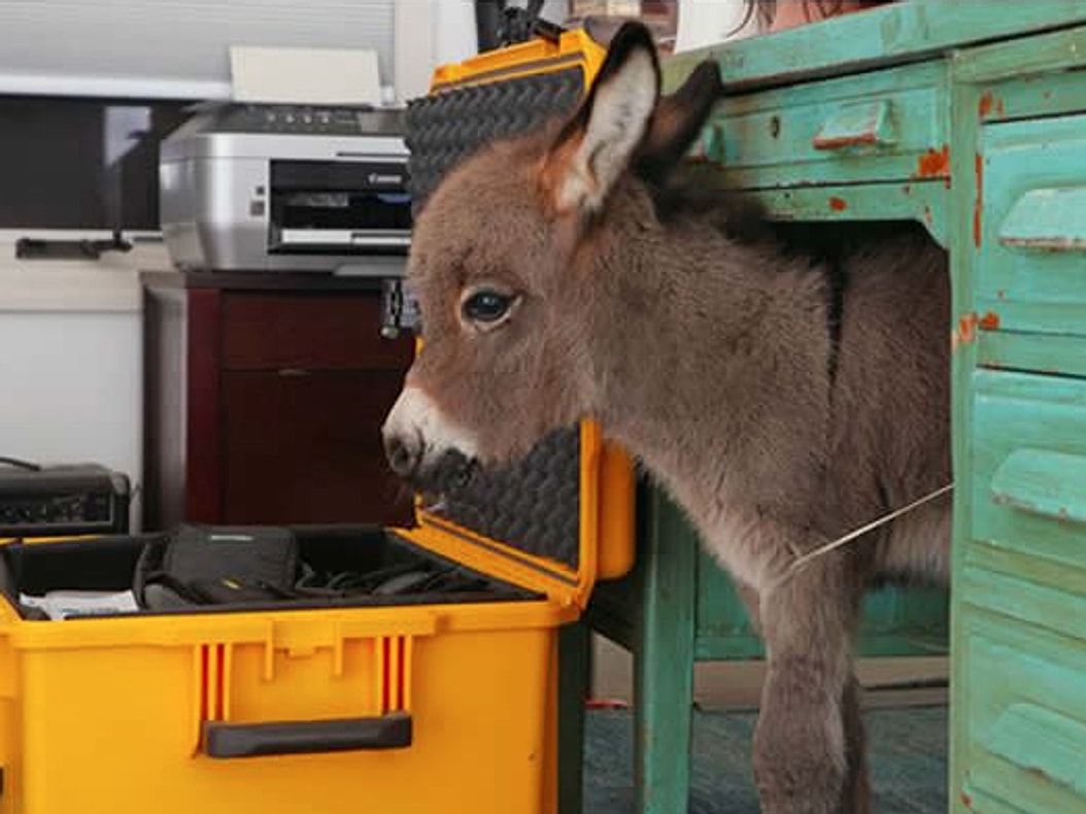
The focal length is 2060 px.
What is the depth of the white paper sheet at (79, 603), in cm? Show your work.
Edge pixels: (24, 608), (135, 598)
Real span: about 12.5 cm
Apparent span = sqrt((135 - 24)^2 + (608 - 598)^2) = 111 px
Distance = focal length * real span / apparent span = 2060 * 12.5 / 111 = 232.0 cm
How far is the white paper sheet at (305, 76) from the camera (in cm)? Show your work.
Edge pixels: (229, 75), (381, 79)
Real span: about 28.6 cm
Apparent span = sqrt((381 - 229)^2 + (79 - 75)^2) = 152 px
Distance = focal length * real span / apparent span = 2060 * 28.6 / 152 = 387.6 cm
